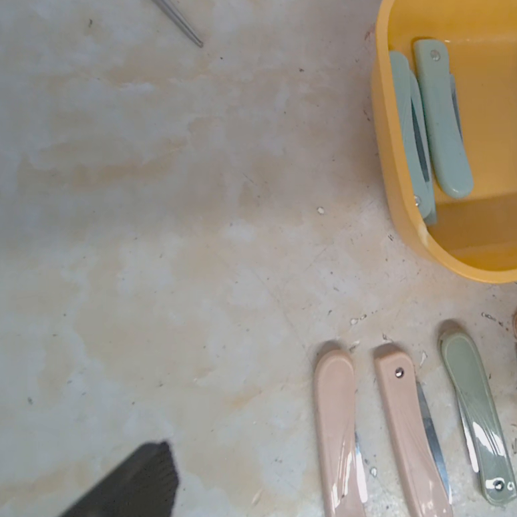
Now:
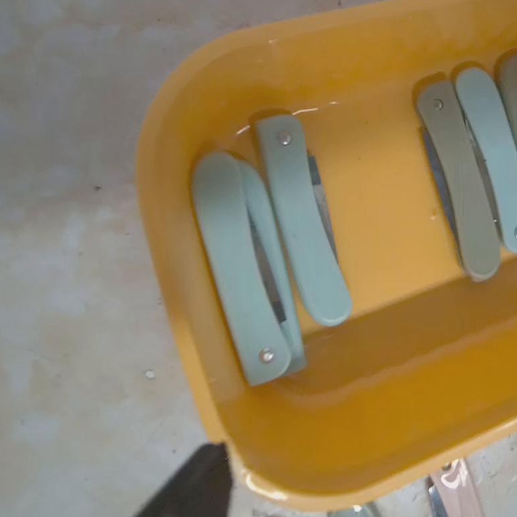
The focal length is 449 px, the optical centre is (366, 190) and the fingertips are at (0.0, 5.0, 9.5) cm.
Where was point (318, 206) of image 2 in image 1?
[454, 110]
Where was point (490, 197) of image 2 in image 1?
out of view
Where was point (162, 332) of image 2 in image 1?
[333, 182]
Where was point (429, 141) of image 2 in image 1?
out of view
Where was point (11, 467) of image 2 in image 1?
[218, 256]
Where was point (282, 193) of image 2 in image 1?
[431, 93]
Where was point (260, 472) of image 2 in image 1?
[433, 243]
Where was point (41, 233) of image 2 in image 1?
[260, 93]
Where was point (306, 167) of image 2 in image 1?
[449, 81]
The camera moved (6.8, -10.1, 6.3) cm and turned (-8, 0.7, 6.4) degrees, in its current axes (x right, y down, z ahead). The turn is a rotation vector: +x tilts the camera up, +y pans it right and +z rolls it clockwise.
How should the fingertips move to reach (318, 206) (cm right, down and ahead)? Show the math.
Same point in image 1: (454, 110)
Lens distortion: small
Corrected for the turn = (454, 110) rotated by (8, -0.7, -6.4) degrees = (438, 34)
Shift in y = 34 - 206 = -172 px
Pixels from centre = 34 - 190 = -156 px
Depth = (focal length * move down - pixels from centre * move ahead) / shift = (449 * (-10.1) - (-156) * 6.3) / (-172) = (-4534.9 - (-982.8)) / (-172) = -3552.1 / (-172) = 20.7 cm
Right of the camera = (x - centre x) * depth / focal length = (318 - 366) * 20.7 / 449 = -2.2 cm
Down from the camera = (y - centre y) * depth / focal length = (206 - 190) * 20.7 / 449 = 0.7 cm
Offset = (right, down, depth) - fingertips = (-2.2, 0.7, 20.7) - (0.0, 5.0, 9.5) = (-2.2, -4.3, 11.2) cm
Between the fingers? no
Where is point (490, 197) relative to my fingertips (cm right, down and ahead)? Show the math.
Same point in image 1: out of view, so can't triangulate
Depth ≈ 23.5 cm
Right of the camera = (x - centre x) * depth / focal length = (490 - 366) * 23.5 / 449 = 6.5 cm
Down from the camera = (y - centre y) * depth / focal length = (197 - 190) * 23.5 / 449 = 0.4 cm
Offset = (right, down, depth) - fingertips = (6.5, 0.4, 23.5) - (0.0, 5.0, 9.5) = (6.5, -4.6, 14.0) cm
Between the fingers? no
